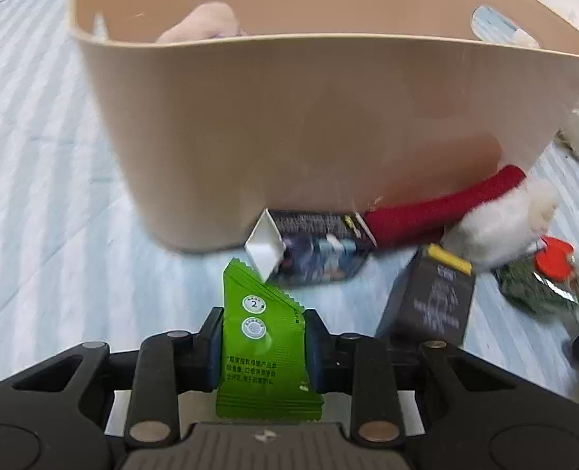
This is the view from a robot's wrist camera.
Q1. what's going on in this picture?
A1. a black robot gripper is over a small green packet, next to a big beige tub and some little boxes and soft items on a pale blue striped cloth.

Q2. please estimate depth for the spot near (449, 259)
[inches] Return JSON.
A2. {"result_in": 6.5}

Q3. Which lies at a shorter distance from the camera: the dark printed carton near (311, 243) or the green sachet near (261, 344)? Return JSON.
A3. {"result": "green sachet"}

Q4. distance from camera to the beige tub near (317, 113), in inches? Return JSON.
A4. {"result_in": 4.7}

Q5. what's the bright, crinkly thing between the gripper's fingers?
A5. a green packet

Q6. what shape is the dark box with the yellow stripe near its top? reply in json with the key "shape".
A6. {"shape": "rectangular box"}

